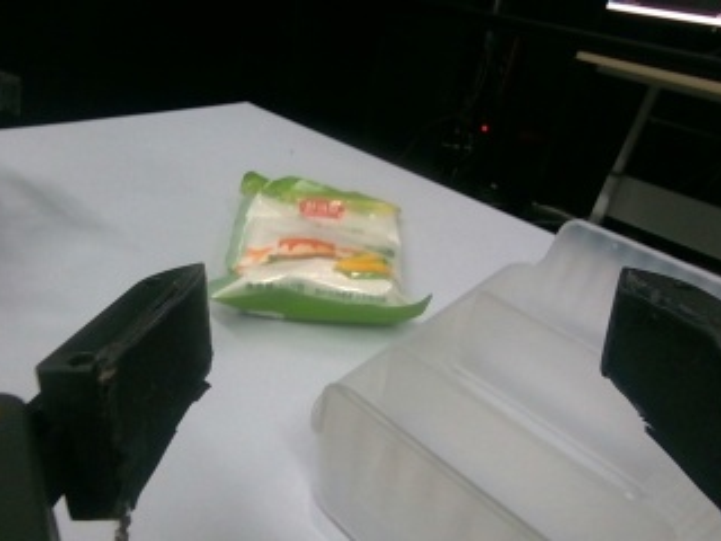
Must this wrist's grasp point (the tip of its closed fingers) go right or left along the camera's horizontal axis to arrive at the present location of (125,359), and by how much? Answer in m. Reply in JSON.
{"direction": "left", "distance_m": 0.042}

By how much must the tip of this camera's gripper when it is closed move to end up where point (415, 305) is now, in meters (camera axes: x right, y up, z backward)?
(0.027, -0.016, -0.203)

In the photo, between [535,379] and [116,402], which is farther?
[535,379]

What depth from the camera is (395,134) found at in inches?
70.19

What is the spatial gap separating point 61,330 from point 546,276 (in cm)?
31.6

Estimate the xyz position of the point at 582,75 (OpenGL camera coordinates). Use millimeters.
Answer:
(832, 731, -1830)

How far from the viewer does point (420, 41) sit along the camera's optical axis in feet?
5.250

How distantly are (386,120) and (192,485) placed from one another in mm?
1695

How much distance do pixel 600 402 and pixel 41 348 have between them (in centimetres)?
31.1

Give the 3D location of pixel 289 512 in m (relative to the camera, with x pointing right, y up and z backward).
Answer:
(-0.032, -0.109, -0.220)

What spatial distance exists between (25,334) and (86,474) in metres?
0.268

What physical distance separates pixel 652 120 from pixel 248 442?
1.919 metres

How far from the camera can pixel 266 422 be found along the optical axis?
260 mm

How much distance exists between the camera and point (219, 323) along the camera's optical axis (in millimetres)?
321

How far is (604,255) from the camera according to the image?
317 millimetres

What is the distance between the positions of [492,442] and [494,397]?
0.313 ft

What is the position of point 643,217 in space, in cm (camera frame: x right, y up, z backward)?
(93.2, 17.5, -161.2)

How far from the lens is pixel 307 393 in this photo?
0.283 metres

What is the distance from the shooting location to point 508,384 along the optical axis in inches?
11.66

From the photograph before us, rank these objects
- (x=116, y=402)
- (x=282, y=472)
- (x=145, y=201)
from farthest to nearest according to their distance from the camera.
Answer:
(x=145, y=201) → (x=282, y=472) → (x=116, y=402)

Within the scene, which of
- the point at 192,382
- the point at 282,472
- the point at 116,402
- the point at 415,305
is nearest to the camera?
the point at 116,402

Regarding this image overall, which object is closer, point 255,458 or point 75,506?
point 75,506

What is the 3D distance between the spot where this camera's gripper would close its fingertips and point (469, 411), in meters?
0.123

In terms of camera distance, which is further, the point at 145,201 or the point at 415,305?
the point at 145,201

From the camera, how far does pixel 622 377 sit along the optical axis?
0.088m

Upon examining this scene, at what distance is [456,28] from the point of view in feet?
5.068

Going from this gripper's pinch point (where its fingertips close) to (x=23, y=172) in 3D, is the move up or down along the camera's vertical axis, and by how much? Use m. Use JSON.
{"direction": "up", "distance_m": 0.099}
